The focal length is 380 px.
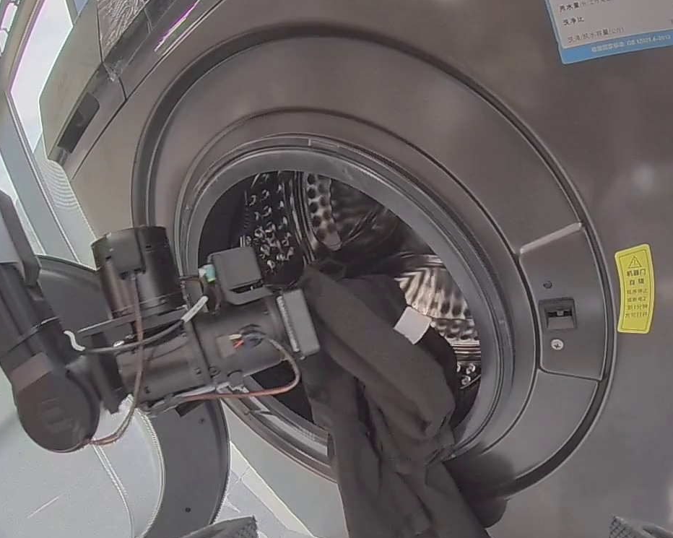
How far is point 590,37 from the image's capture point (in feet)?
0.43

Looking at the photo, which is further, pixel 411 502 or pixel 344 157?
pixel 411 502

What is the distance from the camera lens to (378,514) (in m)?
0.31

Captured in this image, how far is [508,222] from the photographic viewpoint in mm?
199

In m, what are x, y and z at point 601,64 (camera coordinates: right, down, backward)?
(0.112, -0.098, -0.134)

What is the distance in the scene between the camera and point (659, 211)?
14.2cm

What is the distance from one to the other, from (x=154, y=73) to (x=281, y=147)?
0.13 metres

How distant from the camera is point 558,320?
0.660 ft

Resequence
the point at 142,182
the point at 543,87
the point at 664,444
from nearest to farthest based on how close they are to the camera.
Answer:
the point at 543,87 → the point at 664,444 → the point at 142,182

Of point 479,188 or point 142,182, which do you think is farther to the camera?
point 142,182

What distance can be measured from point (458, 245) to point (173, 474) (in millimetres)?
429

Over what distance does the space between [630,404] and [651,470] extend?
0.08m

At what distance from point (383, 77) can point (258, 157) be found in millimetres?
107

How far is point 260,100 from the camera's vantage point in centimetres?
25.0

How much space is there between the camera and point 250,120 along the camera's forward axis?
0.26 meters

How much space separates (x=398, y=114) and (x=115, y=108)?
271 millimetres

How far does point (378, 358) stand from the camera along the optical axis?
0.900 feet

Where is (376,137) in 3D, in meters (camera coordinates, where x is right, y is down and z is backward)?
(0.022, -0.079, -0.222)

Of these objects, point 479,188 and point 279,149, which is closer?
point 479,188

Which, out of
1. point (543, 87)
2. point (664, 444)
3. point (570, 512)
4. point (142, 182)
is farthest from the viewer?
point (142, 182)

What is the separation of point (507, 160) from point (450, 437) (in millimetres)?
229

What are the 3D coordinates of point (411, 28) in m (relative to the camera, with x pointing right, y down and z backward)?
(0.032, -0.123, -0.175)

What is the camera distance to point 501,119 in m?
0.17
